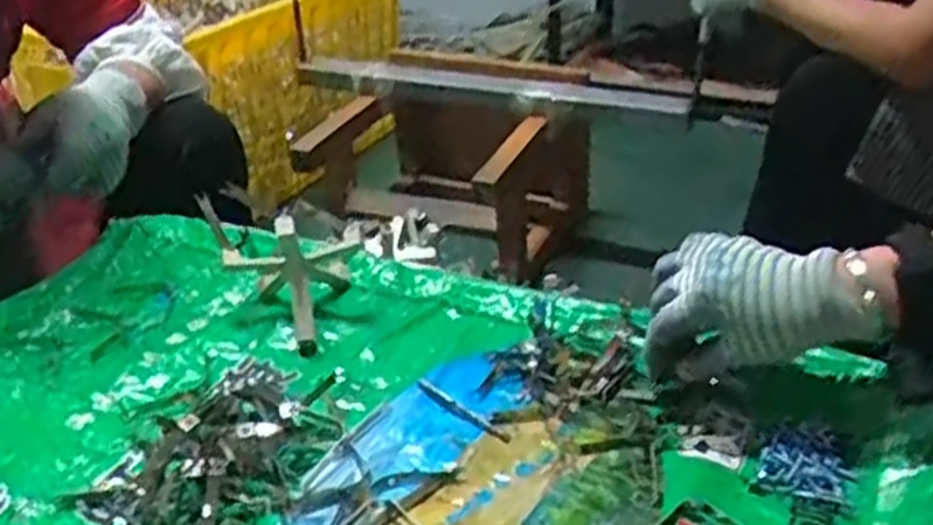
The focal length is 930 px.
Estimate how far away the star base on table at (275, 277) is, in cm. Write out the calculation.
Edge pixels: (195, 196), (351, 253)
True size ~ 12.8 cm
Size in the image = sqrt((351 - 195)**2 + (253 - 196)**2) = 166 px
Depth = focal length * true size / size in the image = 930 * 12.8 / 166 = 71.7 cm
